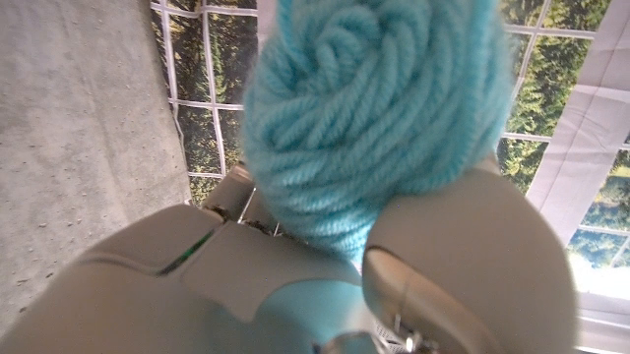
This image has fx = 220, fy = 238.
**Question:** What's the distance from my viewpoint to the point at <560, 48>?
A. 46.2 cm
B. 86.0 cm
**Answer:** A. 46.2 cm

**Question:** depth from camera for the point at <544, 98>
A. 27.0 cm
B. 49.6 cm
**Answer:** B. 49.6 cm

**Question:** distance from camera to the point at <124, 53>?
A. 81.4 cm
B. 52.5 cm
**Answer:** B. 52.5 cm

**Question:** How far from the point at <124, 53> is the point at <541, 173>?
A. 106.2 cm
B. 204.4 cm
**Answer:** A. 106.2 cm

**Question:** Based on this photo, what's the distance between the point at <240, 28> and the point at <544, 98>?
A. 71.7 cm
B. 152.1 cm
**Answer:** A. 71.7 cm

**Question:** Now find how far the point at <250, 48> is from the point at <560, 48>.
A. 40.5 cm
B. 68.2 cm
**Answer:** B. 68.2 cm

